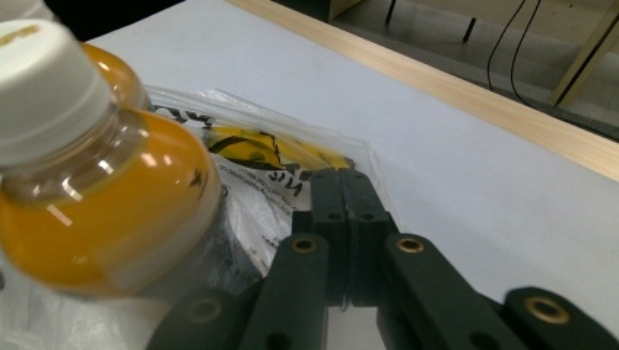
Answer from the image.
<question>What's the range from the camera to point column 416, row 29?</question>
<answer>Point column 416, row 29 sits about 177.8 cm away.</answer>
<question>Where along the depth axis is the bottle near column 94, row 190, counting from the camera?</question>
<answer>7.4 cm or so.</answer>
